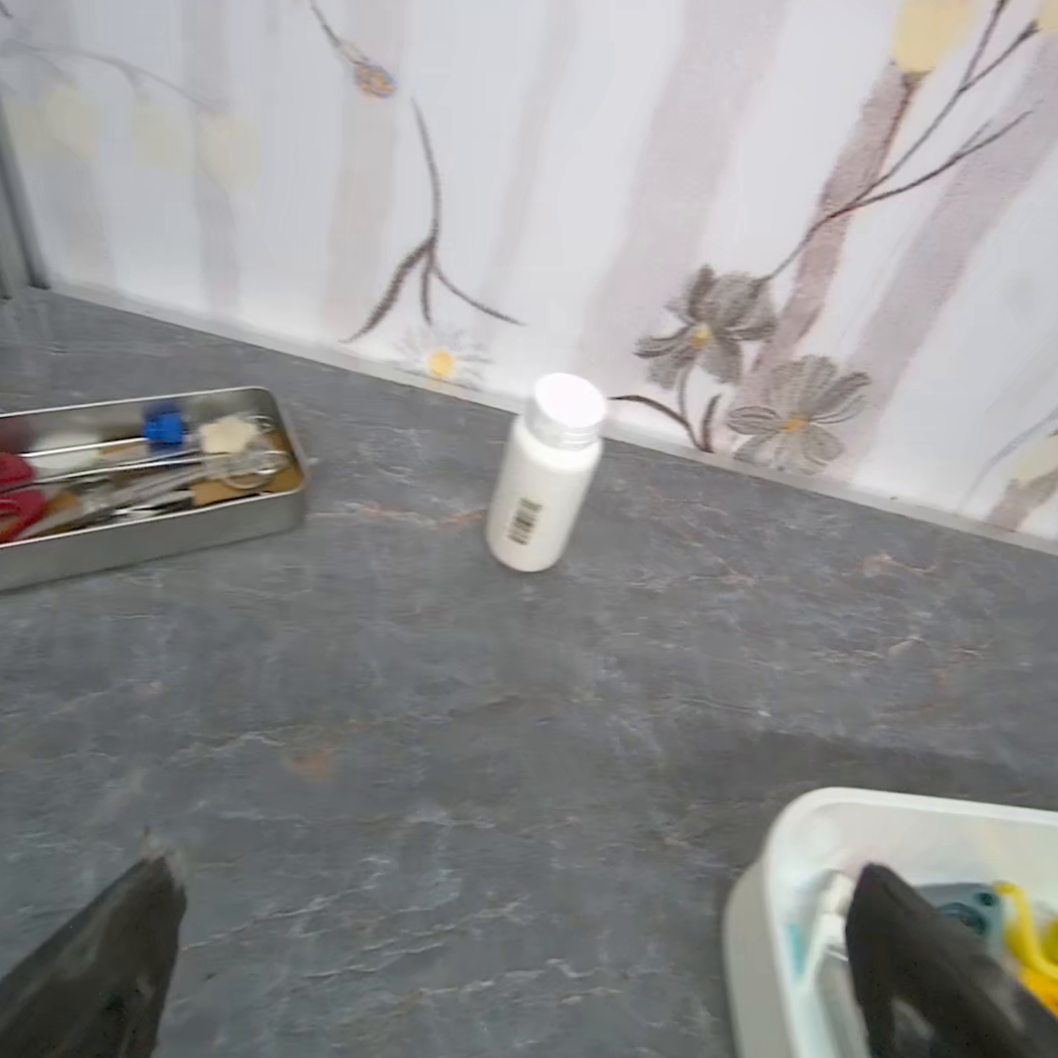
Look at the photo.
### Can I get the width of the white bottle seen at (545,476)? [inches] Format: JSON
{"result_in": 1.9}

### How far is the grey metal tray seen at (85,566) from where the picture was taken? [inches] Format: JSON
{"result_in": 13.3}

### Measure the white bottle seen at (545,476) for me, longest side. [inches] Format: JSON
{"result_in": 4.5}

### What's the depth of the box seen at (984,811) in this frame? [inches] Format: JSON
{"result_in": 11.6}

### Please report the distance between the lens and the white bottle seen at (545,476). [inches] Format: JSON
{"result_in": 13.9}

